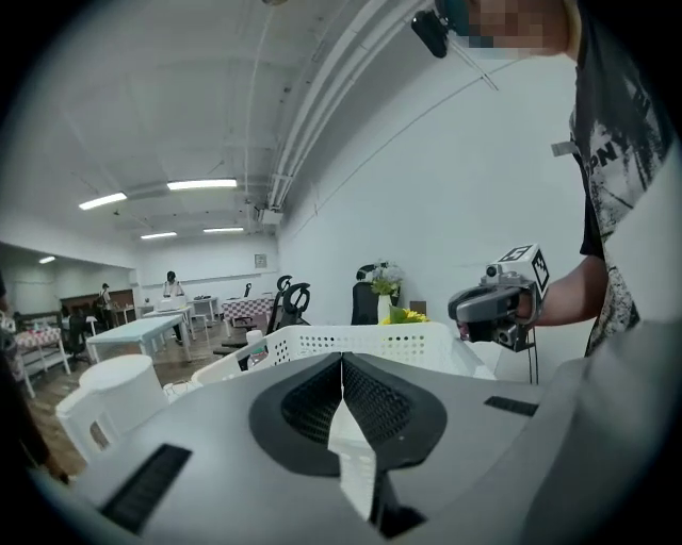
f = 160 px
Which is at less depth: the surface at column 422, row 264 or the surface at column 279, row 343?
the surface at column 279, row 343
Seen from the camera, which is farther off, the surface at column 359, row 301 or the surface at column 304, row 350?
the surface at column 359, row 301
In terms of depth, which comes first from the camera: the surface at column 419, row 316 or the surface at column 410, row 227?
the surface at column 419, row 316
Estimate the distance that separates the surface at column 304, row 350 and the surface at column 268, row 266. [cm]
approx. 582.8 cm
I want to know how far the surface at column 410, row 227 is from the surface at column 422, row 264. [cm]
approx. 28.2 cm
